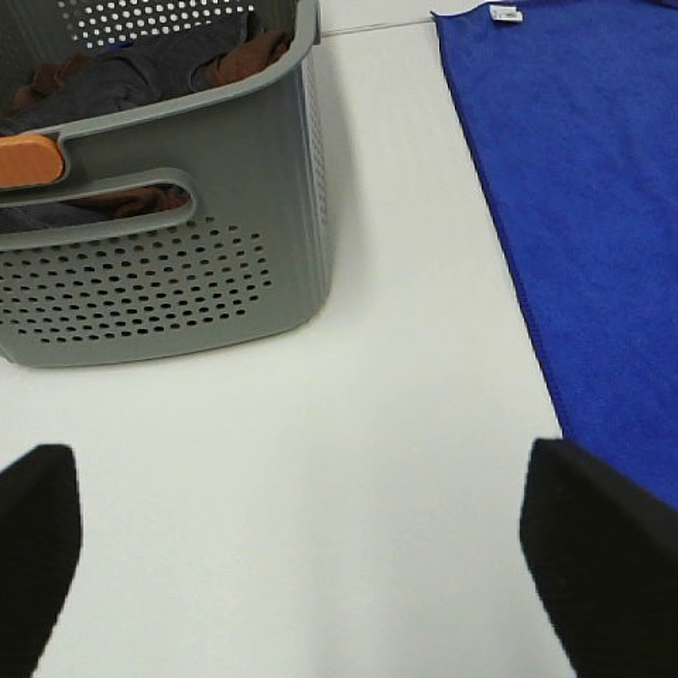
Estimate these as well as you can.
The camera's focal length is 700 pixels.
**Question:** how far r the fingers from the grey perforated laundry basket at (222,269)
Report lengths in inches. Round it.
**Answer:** Approx. 11 inches.

